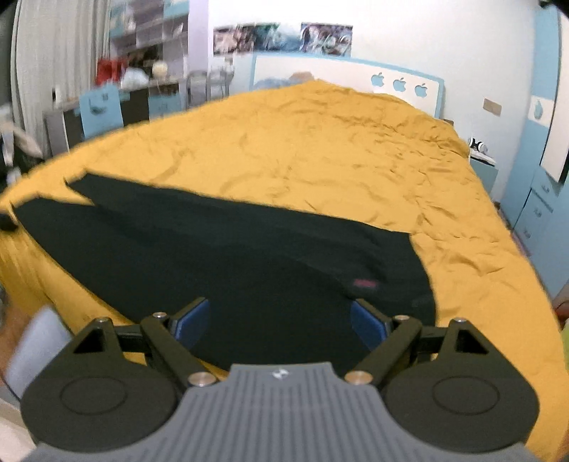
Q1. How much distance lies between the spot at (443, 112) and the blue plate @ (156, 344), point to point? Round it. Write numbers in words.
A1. not in frame

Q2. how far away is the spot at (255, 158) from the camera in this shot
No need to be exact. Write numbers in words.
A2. eight hundred twelve millimetres

